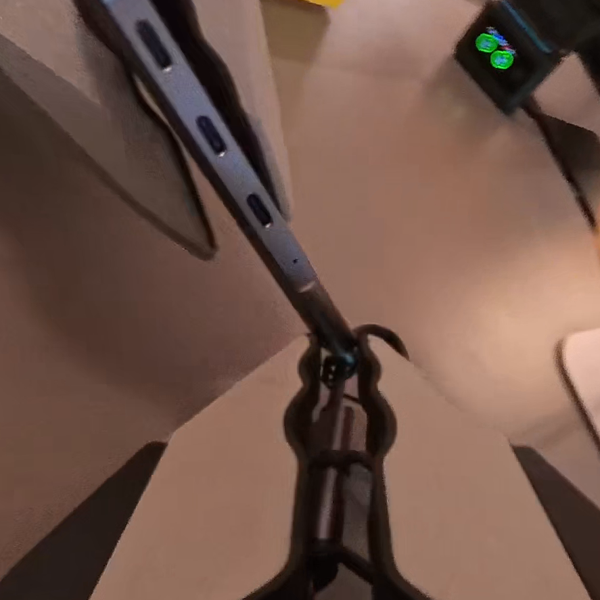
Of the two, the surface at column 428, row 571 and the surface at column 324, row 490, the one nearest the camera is the surface at column 428, row 571.
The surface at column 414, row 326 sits 30 centimeters from the camera.
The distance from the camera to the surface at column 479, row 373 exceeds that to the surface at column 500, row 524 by 23 centimeters.
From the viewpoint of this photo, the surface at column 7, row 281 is 21 centimeters away.
